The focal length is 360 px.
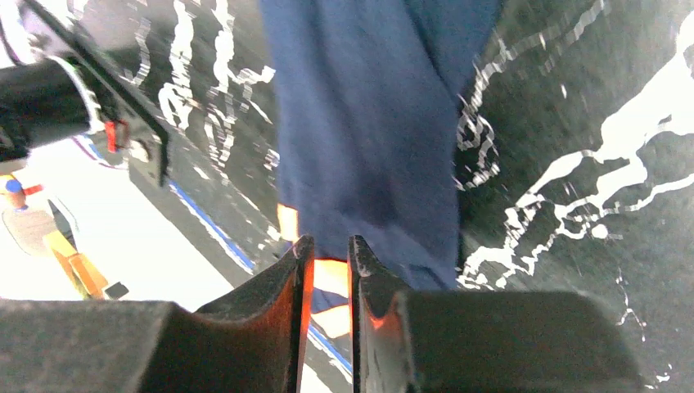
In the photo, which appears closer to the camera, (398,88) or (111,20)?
(398,88)

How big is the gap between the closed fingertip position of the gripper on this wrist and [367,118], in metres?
0.056

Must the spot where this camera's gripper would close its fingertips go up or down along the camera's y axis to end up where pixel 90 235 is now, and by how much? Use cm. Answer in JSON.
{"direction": "down", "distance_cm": 4.3}

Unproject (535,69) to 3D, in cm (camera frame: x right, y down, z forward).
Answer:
(5.9, -4.1, 11.1)

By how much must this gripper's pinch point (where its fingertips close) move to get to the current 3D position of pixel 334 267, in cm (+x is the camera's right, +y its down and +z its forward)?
(0.0, 2.2, 5.9)

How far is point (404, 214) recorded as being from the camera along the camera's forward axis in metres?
0.166

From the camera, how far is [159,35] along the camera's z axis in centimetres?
21.7

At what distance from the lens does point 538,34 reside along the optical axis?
0.350 feet

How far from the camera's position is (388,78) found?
14.1 centimetres

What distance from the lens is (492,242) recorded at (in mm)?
150

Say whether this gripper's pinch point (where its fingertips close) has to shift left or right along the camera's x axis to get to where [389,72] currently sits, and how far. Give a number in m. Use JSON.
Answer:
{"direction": "right", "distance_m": 0.024}

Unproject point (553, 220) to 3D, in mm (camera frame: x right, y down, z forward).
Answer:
(76, 8, 131)

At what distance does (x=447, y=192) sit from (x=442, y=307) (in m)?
0.122

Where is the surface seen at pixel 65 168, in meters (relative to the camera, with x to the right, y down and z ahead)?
(-0.398, -0.045, 0.495)

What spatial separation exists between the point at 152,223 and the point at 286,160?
263 millimetres

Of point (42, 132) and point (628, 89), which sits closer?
point (628, 89)

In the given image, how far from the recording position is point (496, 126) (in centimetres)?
12.7

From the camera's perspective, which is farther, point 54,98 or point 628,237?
point 54,98

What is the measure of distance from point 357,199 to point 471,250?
5.8 centimetres

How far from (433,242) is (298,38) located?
11.0 cm

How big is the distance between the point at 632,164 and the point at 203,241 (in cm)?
31.5

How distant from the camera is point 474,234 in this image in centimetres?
15.3

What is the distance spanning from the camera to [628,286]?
0.126 m

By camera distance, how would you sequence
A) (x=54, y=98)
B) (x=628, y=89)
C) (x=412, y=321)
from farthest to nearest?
1. (x=54, y=98)
2. (x=628, y=89)
3. (x=412, y=321)

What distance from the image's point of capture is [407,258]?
0.175 metres

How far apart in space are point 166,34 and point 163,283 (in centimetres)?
36.5

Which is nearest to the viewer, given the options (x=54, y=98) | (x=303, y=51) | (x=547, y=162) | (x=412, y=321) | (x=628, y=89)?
(x=412, y=321)
